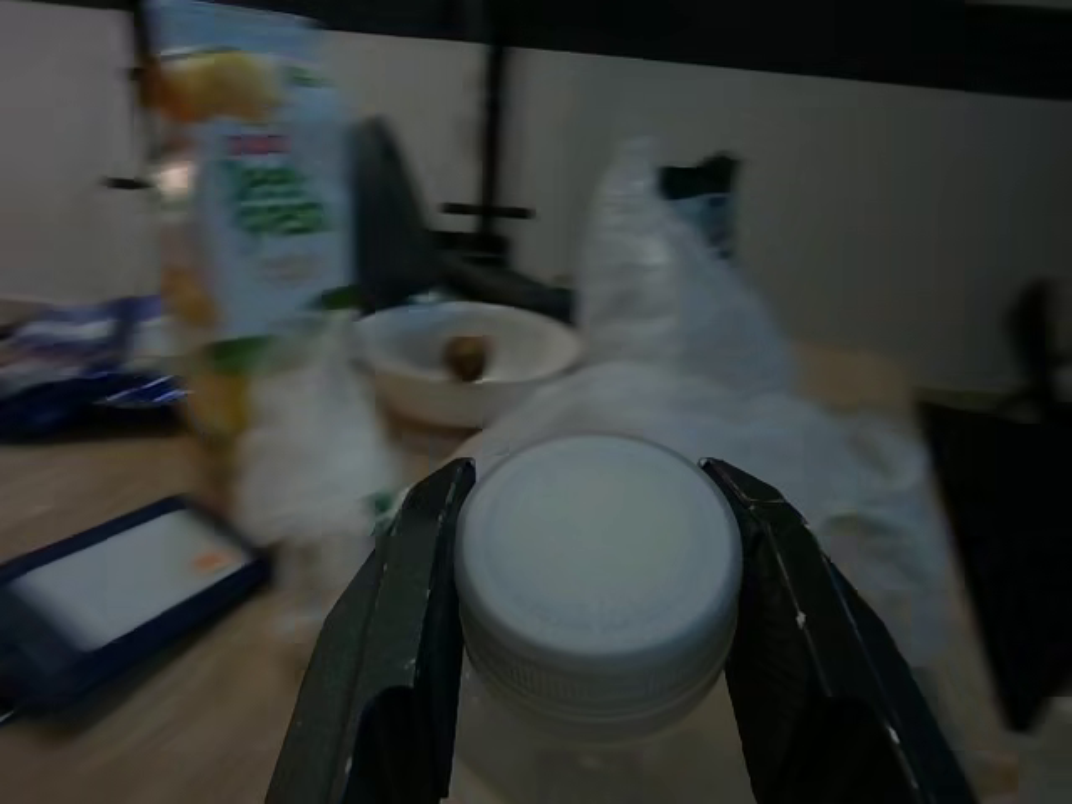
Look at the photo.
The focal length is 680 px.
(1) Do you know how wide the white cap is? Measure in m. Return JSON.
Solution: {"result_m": 0.033}
